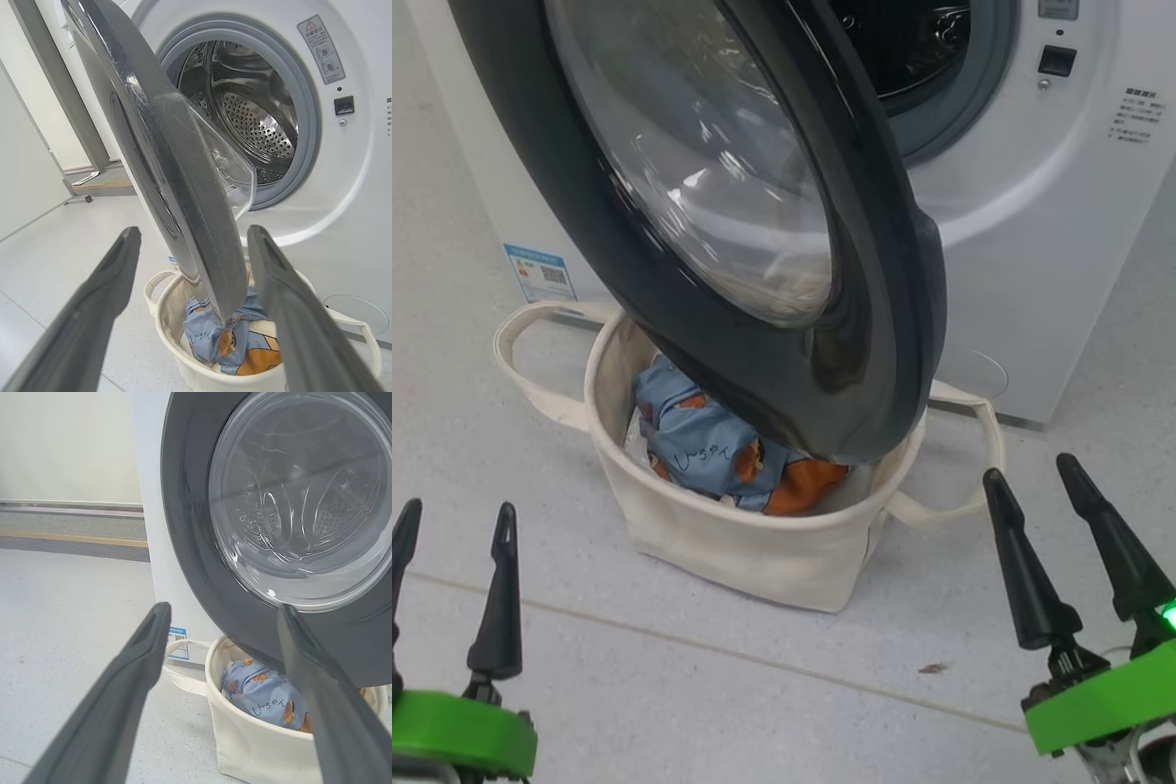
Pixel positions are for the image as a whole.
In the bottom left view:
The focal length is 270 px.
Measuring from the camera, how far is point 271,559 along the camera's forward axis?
0.54m

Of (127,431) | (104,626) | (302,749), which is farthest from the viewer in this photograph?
(127,431)

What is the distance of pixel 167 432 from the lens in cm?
42.3

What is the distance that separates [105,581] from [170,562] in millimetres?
755

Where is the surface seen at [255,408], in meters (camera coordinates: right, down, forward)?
(0.093, -0.287, 0.410)

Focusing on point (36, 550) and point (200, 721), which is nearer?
point (200, 721)

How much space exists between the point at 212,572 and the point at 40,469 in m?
1.69

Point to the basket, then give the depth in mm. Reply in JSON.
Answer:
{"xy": [256, 740], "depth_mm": 420}

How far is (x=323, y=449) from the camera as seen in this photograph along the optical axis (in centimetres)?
41.1

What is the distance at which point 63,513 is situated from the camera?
1803 millimetres

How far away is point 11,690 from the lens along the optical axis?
2.584 ft

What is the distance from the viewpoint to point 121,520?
1.62m

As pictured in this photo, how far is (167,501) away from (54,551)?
51.22 inches

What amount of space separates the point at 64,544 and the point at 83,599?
52.2cm

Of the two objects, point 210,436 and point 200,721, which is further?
point 200,721

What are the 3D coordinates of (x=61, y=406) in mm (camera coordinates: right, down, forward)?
(-709, -959, 1464)

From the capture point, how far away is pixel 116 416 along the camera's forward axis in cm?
140.2

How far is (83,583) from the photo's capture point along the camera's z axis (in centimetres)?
126.6
